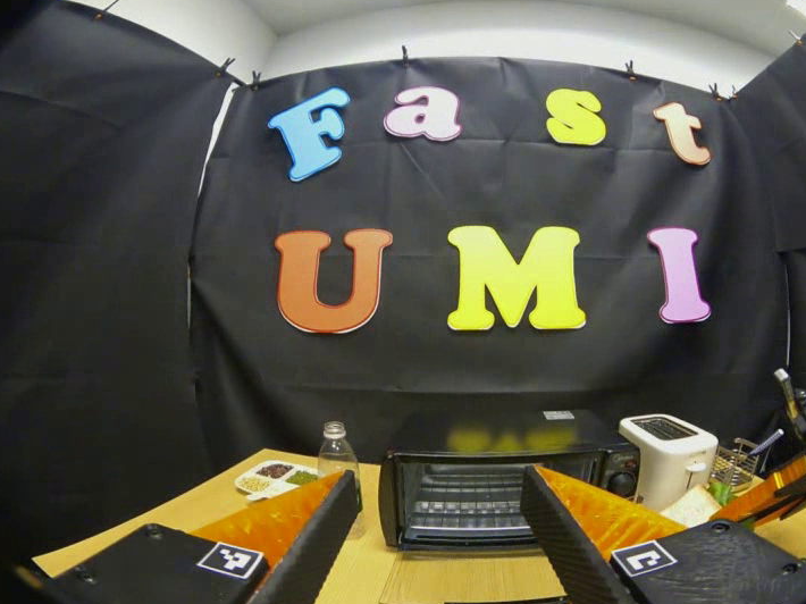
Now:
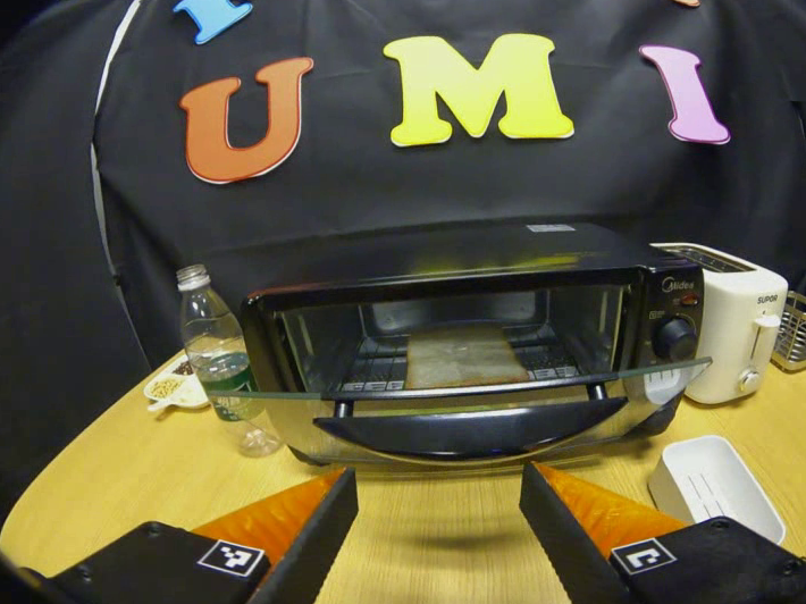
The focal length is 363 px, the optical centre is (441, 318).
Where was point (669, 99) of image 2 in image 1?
[664, 284]
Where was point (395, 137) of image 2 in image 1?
[451, 322]
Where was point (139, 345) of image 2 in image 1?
[201, 438]
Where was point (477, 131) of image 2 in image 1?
[512, 322]
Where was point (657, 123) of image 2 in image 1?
[651, 308]
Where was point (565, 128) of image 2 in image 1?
[579, 320]
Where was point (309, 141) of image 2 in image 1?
[384, 311]
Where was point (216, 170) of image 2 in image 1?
[304, 319]
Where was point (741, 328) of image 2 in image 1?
[676, 473]
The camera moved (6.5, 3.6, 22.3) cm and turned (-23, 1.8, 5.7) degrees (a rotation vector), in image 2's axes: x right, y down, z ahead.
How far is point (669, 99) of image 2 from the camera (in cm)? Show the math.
In image 1: (664, 284)
Lens distortion: too large to triangulate
Depth by eye ≈ 50.0 cm
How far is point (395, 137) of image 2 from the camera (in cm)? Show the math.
In image 1: (451, 322)
Lens distortion: too large to triangulate
Depth by eye ≈ 57.9 cm
